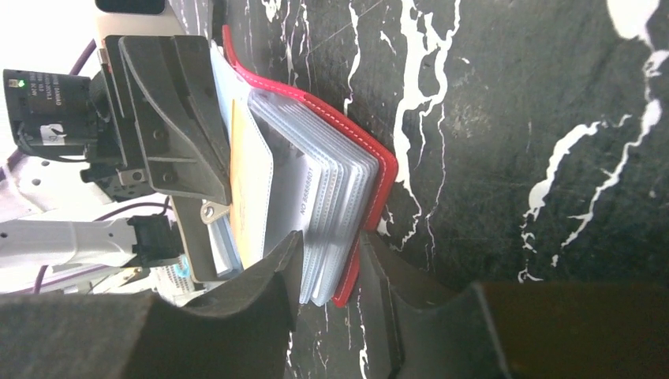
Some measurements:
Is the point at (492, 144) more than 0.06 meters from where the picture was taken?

Yes.

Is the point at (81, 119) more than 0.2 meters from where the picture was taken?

Yes.

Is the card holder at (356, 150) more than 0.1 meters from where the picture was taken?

Yes.

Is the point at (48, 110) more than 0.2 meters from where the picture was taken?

Yes.

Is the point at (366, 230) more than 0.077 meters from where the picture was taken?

Yes.

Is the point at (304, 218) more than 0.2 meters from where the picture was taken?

No.

